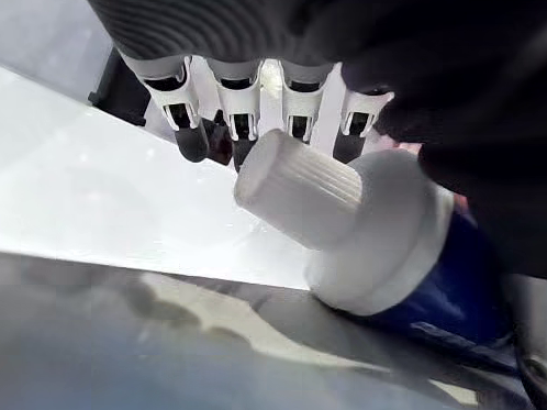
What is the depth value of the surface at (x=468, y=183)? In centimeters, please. ~6.5 cm.
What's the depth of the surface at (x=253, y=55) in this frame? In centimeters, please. ~7.9 cm.
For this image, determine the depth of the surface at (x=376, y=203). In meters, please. ~0.110 m.
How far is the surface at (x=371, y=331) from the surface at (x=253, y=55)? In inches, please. ~3.6 in.
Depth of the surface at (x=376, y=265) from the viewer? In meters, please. ~0.108 m.
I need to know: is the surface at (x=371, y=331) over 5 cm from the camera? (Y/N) Y.
